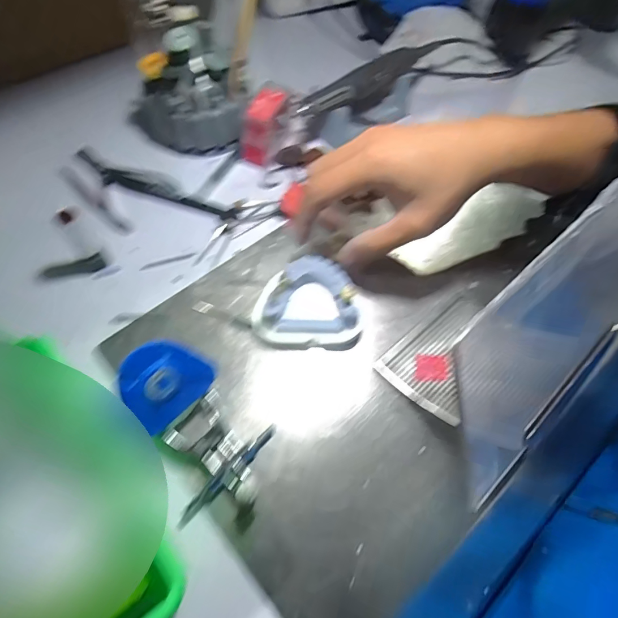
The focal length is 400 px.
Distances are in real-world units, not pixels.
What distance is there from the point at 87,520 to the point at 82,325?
0.506 feet

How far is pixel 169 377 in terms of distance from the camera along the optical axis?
25.2 centimetres

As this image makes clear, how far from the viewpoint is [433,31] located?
50.3cm

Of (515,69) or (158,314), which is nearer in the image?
(158,314)

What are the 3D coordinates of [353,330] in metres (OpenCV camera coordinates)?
(0.034, 0.016, 0.302)

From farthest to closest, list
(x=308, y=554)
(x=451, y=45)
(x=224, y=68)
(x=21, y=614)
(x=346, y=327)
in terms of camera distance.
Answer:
(x=451, y=45) > (x=224, y=68) > (x=346, y=327) > (x=308, y=554) > (x=21, y=614)

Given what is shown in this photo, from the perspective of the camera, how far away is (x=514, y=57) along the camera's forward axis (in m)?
0.494

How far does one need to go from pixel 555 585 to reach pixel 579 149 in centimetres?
27.5

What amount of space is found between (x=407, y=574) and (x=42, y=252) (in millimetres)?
370

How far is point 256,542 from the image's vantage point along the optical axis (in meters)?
0.243

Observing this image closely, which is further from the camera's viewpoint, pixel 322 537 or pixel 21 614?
pixel 322 537

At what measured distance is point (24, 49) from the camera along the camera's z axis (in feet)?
1.436

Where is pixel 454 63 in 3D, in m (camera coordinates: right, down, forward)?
(0.177, -0.299, 0.486)

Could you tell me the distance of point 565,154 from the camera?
10.70 inches

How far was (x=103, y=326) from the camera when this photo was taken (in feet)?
1.024

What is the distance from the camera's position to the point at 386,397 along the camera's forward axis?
0.287 metres

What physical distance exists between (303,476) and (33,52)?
526mm

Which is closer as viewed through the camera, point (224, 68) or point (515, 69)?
point (224, 68)

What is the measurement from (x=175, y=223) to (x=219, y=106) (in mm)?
114

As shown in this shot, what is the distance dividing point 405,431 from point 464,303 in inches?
4.64

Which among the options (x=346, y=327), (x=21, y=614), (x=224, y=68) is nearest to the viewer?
(x=21, y=614)

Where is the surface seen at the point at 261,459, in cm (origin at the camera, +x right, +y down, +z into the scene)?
(-3.2, 10.2, 27.0)

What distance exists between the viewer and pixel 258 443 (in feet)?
0.881
